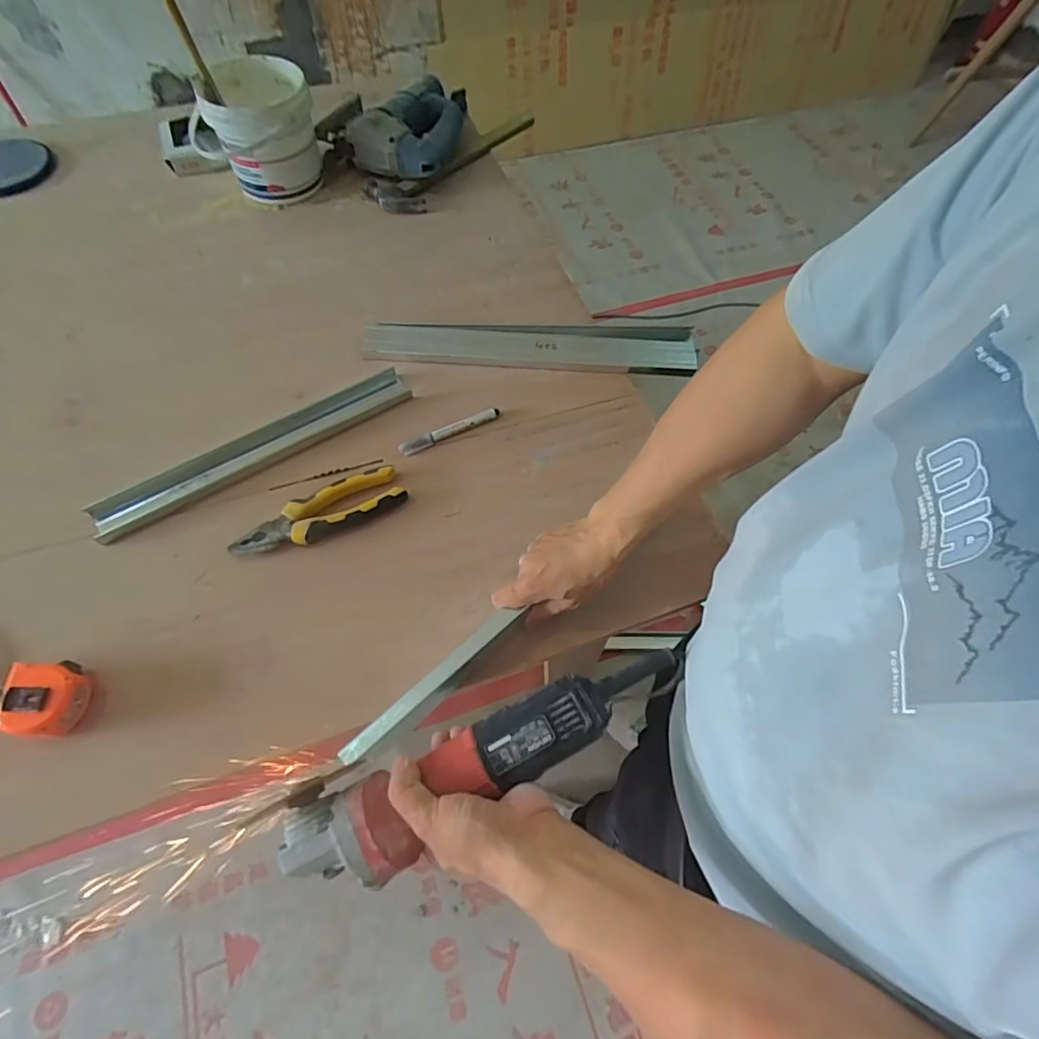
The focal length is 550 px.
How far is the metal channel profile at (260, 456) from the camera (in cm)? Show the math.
Edge pixels: (92, 528), (401, 381)
Physical span across the line of sight ≈ 41.9 cm
Apparent span = √((401 - 92)² + (528 - 381)²) = 342 px
Distance = focal length × physical span / apparent span = 550 × 41.9 / 342 = 67.4 cm
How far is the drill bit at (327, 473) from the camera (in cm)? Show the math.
Edge pixels: (267, 489), (383, 462)
Physical span across the line of sight ≈ 14.4 cm
Apparent span = √((383 - 267)² + (489 - 462)²) = 119 px
Distance = focal length × physical span / apparent span = 550 × 14.4 / 119 = 66.6 cm
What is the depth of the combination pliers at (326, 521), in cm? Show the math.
Edge pixels: (228, 551), (395, 480)
Physical span across the line of sight ≈ 20.7 cm
Apparent span = √((395 - 228)² + (551 - 480)²) = 181 px
Distance = focal length × physical span / apparent span = 550 × 20.7 / 181 = 62.9 cm
